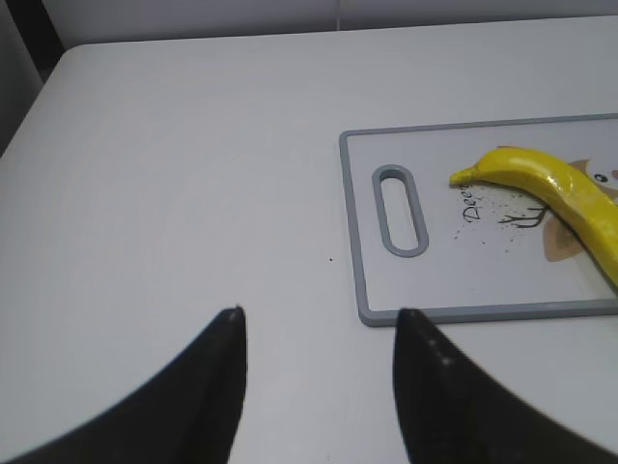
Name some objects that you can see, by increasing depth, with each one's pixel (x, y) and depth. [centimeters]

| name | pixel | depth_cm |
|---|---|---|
| yellow banana | [591, 213] | 38.6 |
| white cutting board | [488, 256] | 39.8 |

